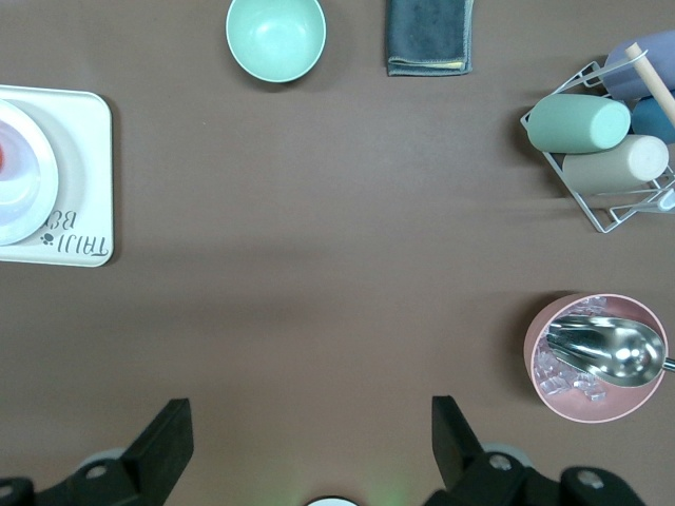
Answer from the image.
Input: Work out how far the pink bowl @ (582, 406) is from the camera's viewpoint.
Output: 61.8 cm
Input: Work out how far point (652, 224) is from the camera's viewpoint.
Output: 63.8 cm
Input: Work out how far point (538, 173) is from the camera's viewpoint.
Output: 62.6 cm
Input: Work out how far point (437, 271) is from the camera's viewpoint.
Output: 65.1 cm
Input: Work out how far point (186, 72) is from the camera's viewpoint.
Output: 60.4 cm
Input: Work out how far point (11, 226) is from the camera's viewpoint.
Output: 63.6 cm
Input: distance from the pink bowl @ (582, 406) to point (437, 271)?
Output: 30.0 cm
